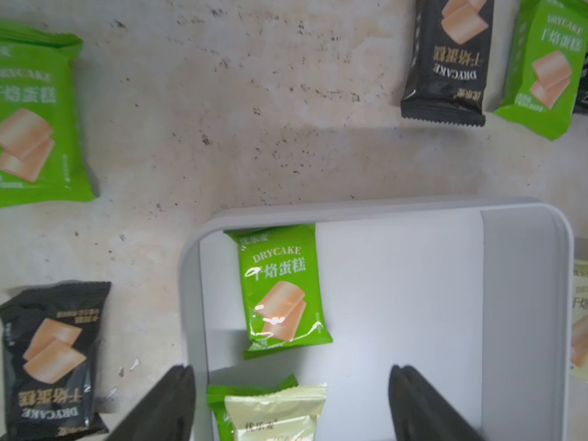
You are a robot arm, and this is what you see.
TCP-closest the pale yellow packet seen at 274,421 or the black packet seen at 51,357:
the pale yellow packet
forward distance from the jaw tips along the gripper's pointing direction to the green packet seen at 281,289:
5.2 centimeters
